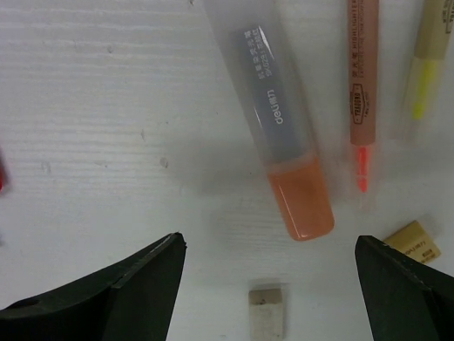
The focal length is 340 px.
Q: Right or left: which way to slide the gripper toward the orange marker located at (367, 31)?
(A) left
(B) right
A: B
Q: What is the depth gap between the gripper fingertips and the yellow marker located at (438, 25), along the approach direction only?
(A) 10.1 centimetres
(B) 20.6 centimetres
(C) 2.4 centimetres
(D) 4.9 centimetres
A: D
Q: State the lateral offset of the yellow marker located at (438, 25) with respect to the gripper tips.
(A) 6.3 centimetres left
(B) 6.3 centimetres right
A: B
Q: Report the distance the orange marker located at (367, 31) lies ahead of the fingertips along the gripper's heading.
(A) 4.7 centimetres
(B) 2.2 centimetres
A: A
